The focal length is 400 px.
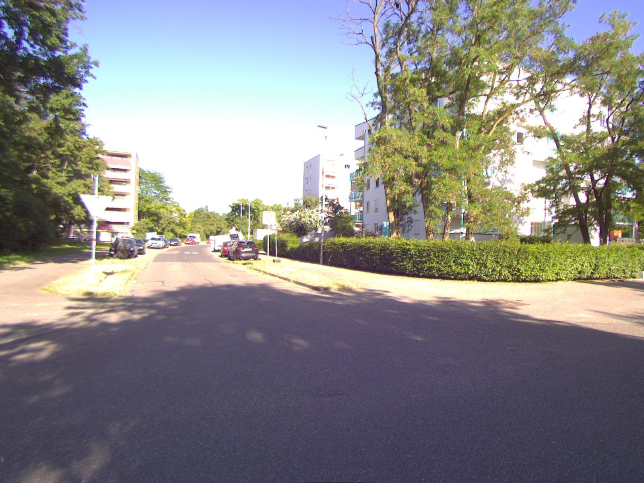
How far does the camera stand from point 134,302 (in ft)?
32.2

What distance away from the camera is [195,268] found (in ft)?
65.7

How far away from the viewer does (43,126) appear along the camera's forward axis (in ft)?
51.5

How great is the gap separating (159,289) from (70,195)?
3259 centimetres

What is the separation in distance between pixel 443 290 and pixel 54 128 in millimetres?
15775

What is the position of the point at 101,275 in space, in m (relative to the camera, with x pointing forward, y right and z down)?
(14.66, -7.96, 1.18)

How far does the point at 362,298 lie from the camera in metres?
11.4

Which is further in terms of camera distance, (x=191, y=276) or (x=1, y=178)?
(x=1, y=178)

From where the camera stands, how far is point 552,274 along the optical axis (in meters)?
16.0

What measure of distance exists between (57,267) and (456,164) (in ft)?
60.0

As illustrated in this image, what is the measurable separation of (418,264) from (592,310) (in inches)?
299

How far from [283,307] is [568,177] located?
1048 inches

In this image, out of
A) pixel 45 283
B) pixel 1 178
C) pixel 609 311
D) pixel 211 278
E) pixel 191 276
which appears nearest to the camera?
pixel 609 311

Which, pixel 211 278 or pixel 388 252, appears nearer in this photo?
pixel 211 278

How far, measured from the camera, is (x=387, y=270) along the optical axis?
18919 mm

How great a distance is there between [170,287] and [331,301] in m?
5.57

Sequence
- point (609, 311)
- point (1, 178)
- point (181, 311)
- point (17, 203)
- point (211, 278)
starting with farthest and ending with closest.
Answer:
point (1, 178) → point (17, 203) → point (211, 278) → point (609, 311) → point (181, 311)

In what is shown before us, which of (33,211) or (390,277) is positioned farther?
(33,211)

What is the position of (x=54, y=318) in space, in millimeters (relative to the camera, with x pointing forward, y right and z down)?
(7827, -5128, 1429)

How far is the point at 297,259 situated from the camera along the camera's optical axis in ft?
93.3

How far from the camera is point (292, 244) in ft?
105

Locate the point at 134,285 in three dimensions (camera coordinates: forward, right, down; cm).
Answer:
(1320, -611, 138)

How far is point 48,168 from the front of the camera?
3789 cm
